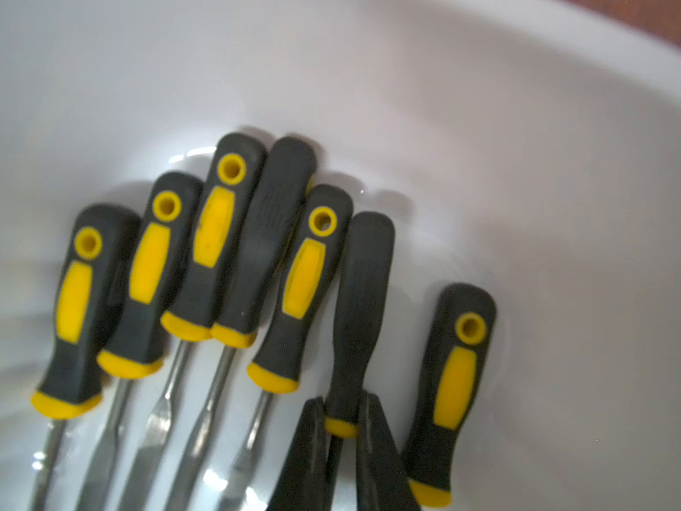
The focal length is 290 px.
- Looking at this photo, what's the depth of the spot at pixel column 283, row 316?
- 3.4 in.
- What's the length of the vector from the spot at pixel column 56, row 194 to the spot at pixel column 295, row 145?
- 3.0 in.
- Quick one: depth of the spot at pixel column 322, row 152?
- 3.6 in.
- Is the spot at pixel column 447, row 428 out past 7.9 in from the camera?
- No.
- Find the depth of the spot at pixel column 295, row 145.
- 3.4 in.
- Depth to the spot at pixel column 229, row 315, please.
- 3.4 in.
